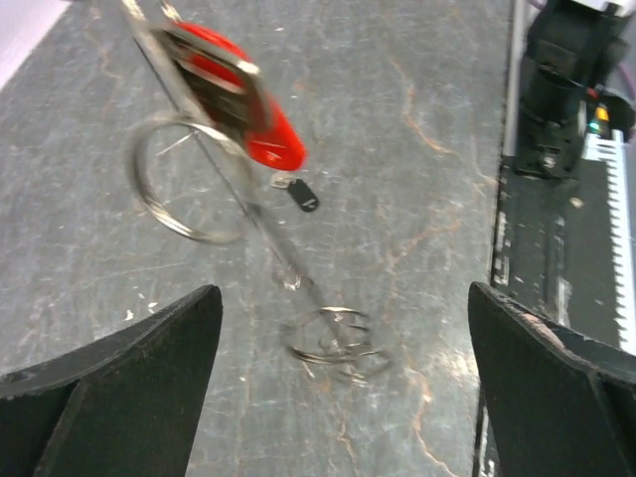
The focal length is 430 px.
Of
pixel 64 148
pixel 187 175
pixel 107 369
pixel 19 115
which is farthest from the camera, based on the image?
pixel 19 115

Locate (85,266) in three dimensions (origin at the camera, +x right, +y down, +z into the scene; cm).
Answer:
(-25.3, 3.1, 48.7)

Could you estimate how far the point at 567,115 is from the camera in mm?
459

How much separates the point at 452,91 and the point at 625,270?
0.948ft

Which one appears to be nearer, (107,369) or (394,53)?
(107,369)

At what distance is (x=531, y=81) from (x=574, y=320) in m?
0.266

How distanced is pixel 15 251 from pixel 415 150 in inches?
18.66

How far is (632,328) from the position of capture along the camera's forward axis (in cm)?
36.9

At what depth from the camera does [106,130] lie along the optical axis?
58.4cm

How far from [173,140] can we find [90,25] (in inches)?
12.25

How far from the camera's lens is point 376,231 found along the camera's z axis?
456 mm

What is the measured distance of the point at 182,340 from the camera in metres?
0.116

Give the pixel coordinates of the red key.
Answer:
(280, 151)

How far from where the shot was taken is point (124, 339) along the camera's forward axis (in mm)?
101

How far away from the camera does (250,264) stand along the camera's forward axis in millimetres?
458

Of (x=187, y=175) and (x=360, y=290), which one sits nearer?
(x=360, y=290)

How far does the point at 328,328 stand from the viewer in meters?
0.414

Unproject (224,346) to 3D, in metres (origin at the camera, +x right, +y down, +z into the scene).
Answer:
(-0.090, 0.104, 0.421)

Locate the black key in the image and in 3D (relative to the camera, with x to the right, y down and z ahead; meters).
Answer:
(303, 197), at (-0.015, -0.046, 0.486)

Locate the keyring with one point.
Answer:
[191, 239]
